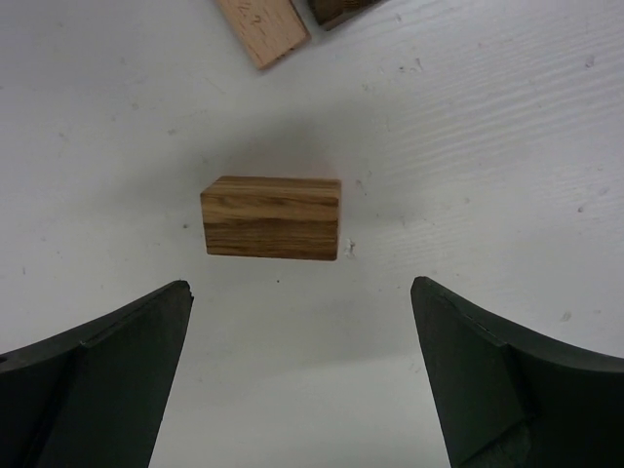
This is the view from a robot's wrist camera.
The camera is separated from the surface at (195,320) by 22.8 cm.
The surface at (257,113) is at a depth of 17.6 cm.
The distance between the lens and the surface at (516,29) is 15.1 cm.
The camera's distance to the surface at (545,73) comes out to 15.7 cm.
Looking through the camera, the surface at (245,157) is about 18.4 cm away.
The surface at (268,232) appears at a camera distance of 16.5 cm.
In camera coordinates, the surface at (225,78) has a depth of 17.1 cm.
